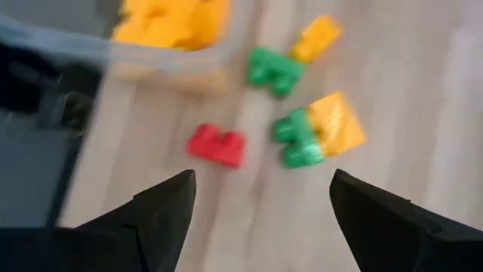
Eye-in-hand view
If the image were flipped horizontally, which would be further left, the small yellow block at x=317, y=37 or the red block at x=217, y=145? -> the small yellow block
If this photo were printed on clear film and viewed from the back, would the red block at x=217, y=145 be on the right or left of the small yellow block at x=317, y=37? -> right
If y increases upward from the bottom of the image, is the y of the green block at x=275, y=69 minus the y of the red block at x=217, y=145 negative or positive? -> positive
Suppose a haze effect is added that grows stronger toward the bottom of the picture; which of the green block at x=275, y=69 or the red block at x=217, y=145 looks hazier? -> the red block
